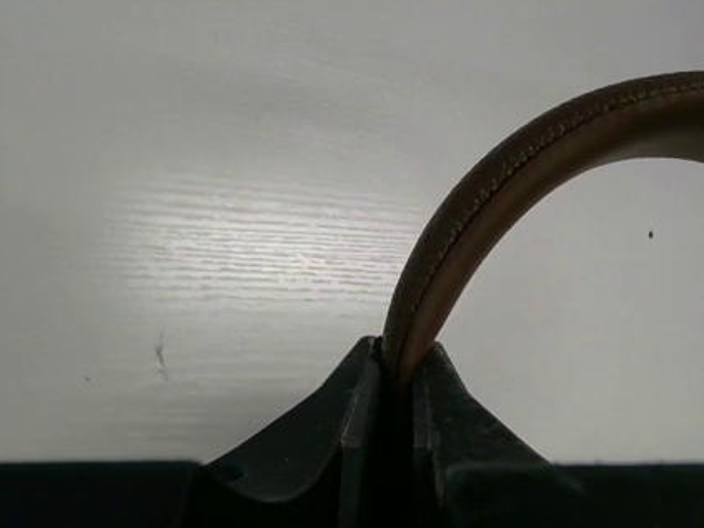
Input: How far does the point at x=202, y=418 lie from the point of view of this shot in inches? Leave out the unit.
Output: 9.8
Input: Pick the farther one: the point at x=327, y=147 or the point at x=109, y=353.
Output: point at x=327, y=147
Input: How much greater is the camera distance to the point at x=152, y=297 than to the point at x=403, y=352 in inches? Leave out the unit.
Output: 5.3
Input: Does the point at x=343, y=37 sit beyond the 5in mark from the camera? Yes or no?
Output: yes
Input: How far off is the point at x=378, y=70 from whoever took this picture in inches? Leave out the unit.
Output: 12.7
Input: How far apart are the point at x=109, y=353 and the point at x=403, y=352 in real space, point to point in inches? Leave out the unit.
Output: 6.2
Input: Using depth, how far is the point at x=152, y=297 from the point at x=343, y=37 in inches? Leave out the unit.
Output: 6.1
